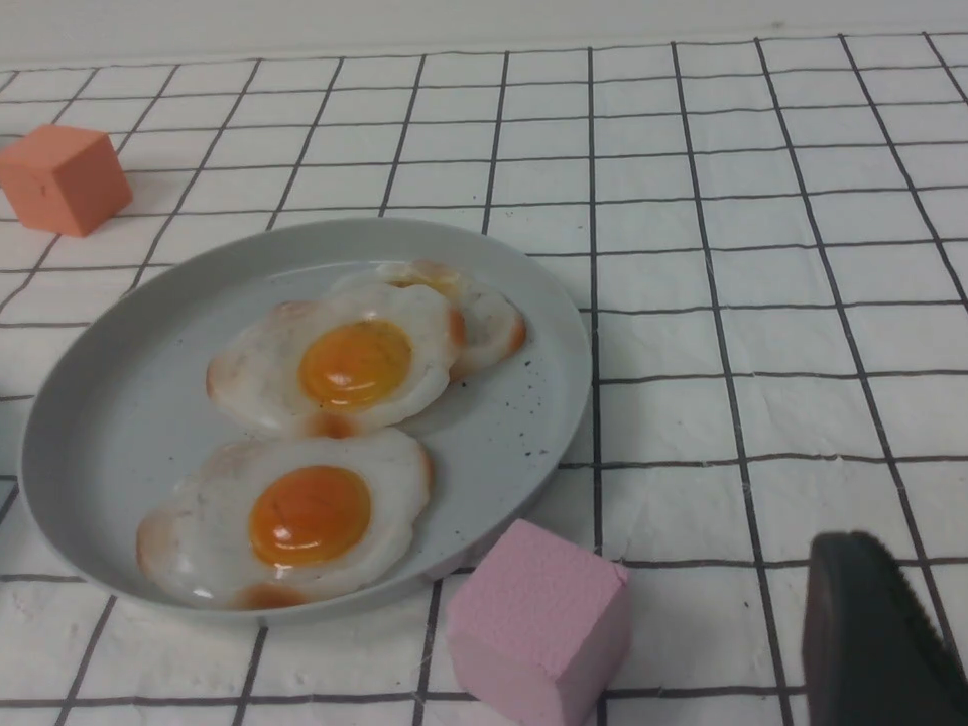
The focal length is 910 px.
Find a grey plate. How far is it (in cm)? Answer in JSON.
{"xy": [129, 427], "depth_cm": 32.3}
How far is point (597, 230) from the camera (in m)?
0.399
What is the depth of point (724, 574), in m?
0.267
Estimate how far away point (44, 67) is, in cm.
55.5
